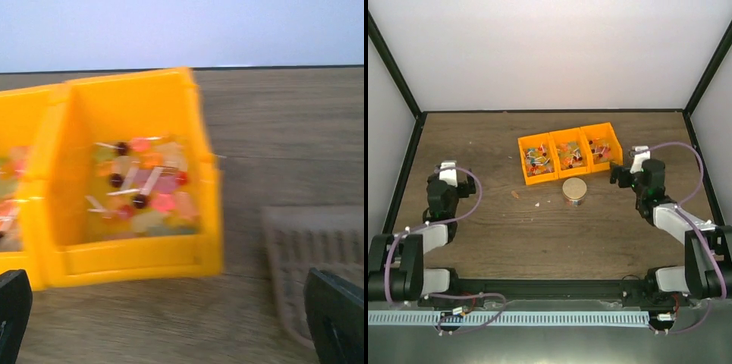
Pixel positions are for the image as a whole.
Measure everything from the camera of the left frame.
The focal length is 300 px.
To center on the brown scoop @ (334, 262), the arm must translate right.
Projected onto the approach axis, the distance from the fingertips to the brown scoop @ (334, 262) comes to 10.4 cm.
